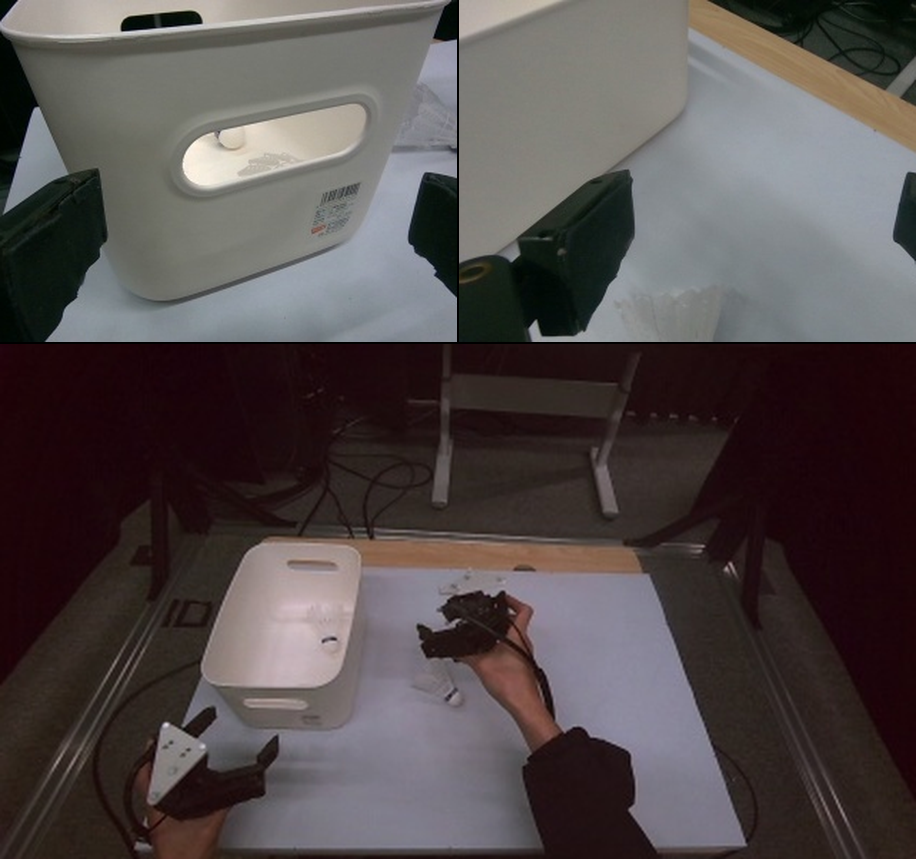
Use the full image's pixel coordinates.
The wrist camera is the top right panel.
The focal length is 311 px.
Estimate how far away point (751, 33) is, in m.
0.44
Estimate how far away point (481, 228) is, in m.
0.18
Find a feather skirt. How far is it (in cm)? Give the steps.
Location: (674, 314)
Edges: (623, 325), (721, 312)
Size in pixels = sqrt((721 - 623)^2 + (325 - 312)^2) = 99 px
Real size: about 6.3 cm
Distance = focal length * real size / size in pixels = 311 * 6.3 / 99 = 19.8 cm
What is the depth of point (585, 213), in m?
0.07
